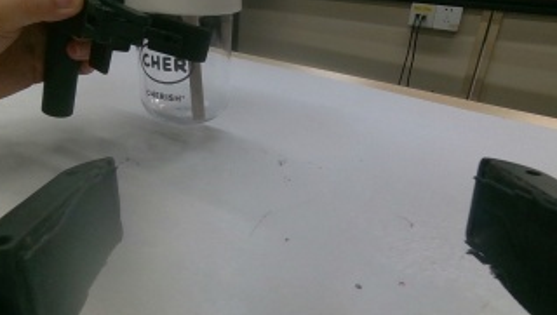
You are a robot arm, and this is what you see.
pixel [35, 91] ↔ pixel [362, 220] distance (metres): 0.382
farther item, pixel [362, 220] vs pixel [164, 131]: pixel [164, 131]
measured depth of pixel [152, 293] (metres): 0.176
